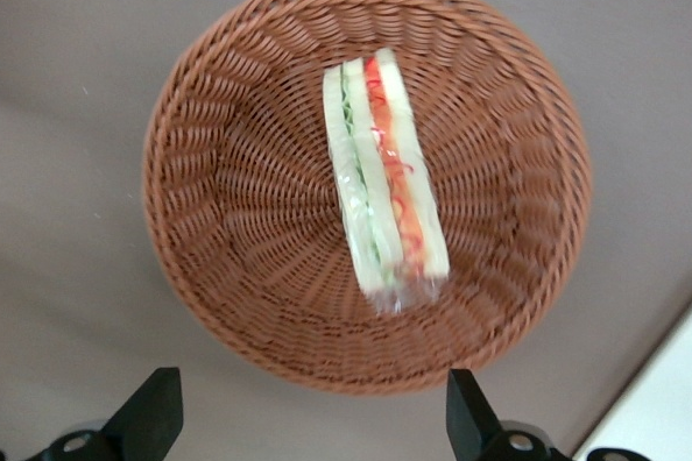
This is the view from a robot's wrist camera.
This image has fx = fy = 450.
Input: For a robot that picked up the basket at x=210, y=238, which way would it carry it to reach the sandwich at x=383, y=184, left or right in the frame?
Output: right
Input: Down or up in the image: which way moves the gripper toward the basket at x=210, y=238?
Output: up
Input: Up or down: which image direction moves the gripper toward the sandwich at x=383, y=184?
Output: up
